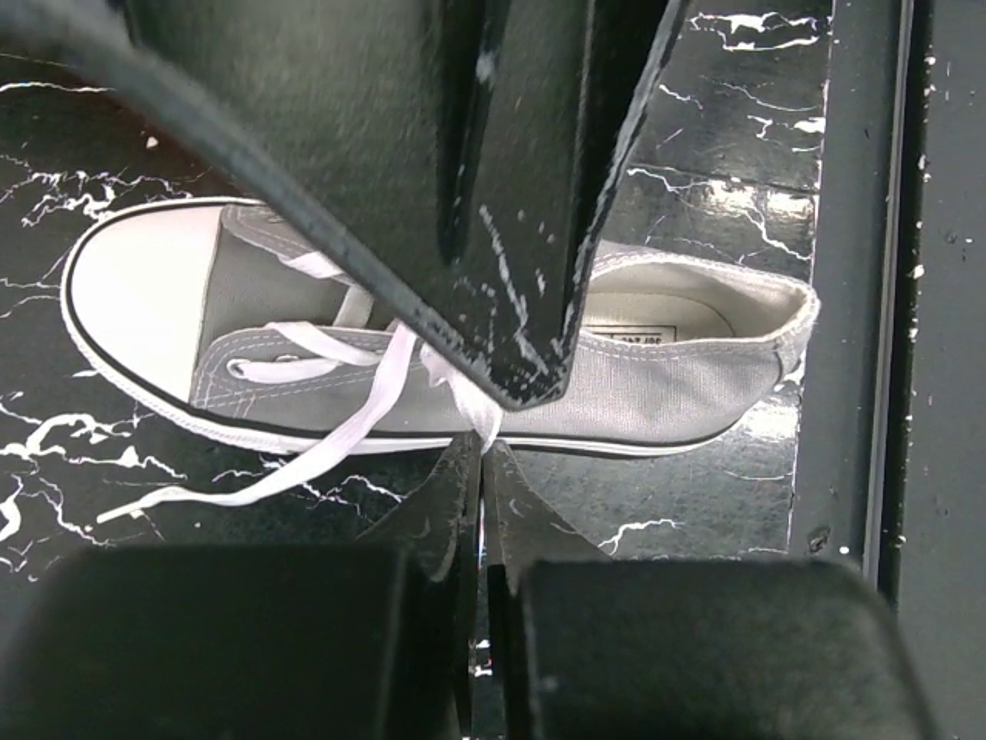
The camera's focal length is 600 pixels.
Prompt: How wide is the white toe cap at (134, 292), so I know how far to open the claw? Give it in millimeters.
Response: around 47 millimeters

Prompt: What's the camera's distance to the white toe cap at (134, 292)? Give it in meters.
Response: around 0.202 meters

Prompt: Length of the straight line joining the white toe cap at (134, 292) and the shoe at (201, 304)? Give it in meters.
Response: around 0.024 meters

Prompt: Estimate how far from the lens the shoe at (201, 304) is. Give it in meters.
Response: around 0.201 meters

